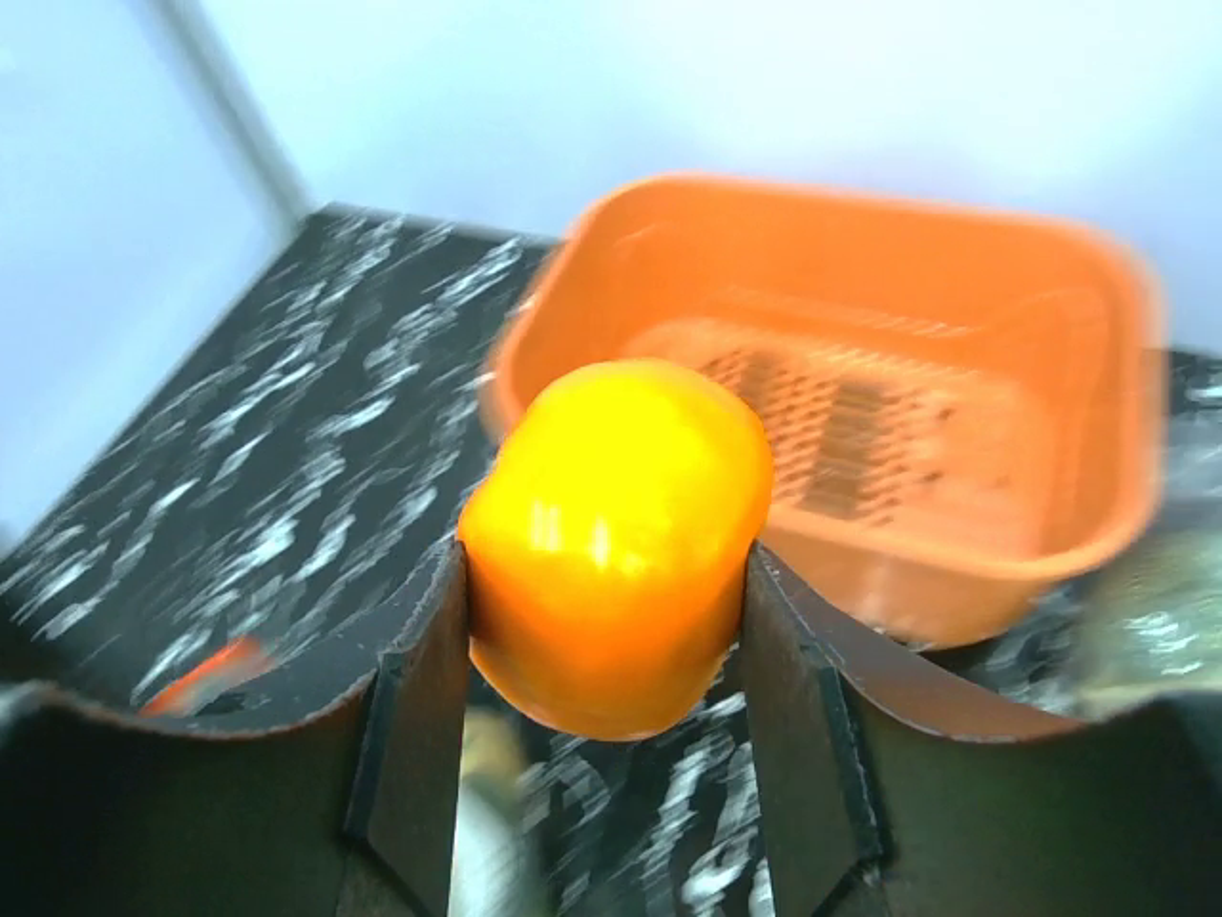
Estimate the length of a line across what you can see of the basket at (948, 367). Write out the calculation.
Real span: about 41.5 cm
Edge pixels: (576, 223), (1151, 514)
Apparent span = sqrt((1151 - 576)^2 + (514 - 223)^2) = 644 px
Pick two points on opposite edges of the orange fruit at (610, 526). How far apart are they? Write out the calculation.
Real span: about 7.6 cm
Edge pixels: (558, 728), (653, 360)
Apparent span = sqrt((653 - 558)^2 + (728 - 360)^2) = 380 px
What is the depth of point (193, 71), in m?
0.78
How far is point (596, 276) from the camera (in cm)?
59.6
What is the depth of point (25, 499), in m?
0.71
